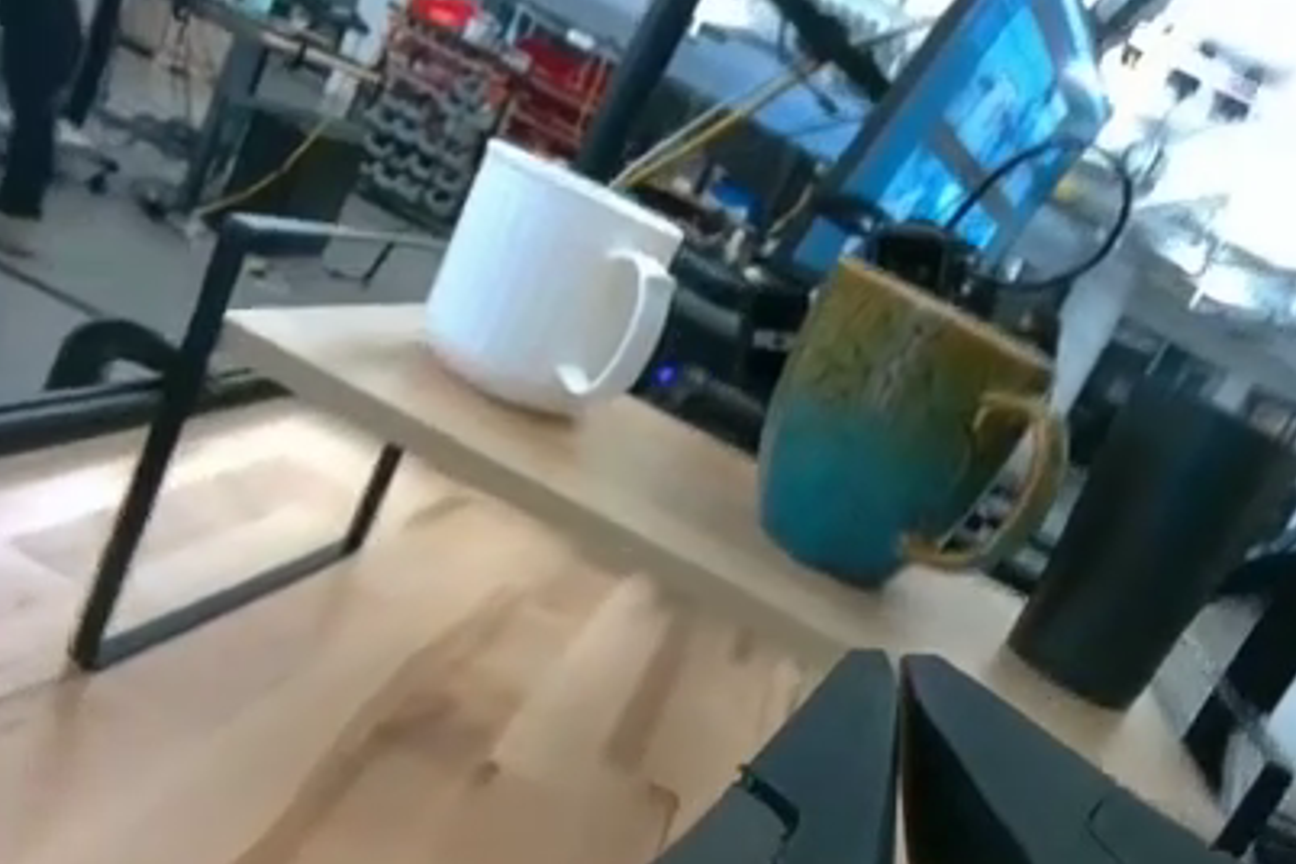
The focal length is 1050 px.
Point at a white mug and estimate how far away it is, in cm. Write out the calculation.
Pixel: (552, 278)
Opposite edges: (509, 402), (595, 186)
Apparent size = sqrt((595 - 509)**2 + (402 - 186)**2) = 232 px
True size ~ 9.6 cm
Distance from the camera = focal length * true size / apparent size = 1050 * 9.6 / 232 = 43.4 cm
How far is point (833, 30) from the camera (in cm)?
131.4
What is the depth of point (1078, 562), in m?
0.464
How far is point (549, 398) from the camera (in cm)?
43.6
